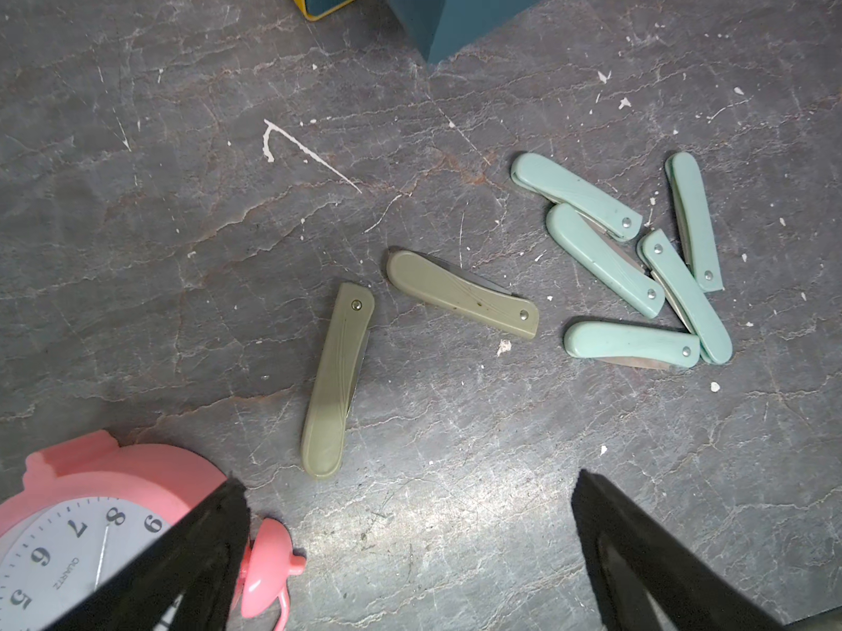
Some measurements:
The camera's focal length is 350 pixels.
### how far r the fingers from the pink alarm clock at [46, 535]
(in mm) No need to be exact. Return JSON.
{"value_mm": 167}

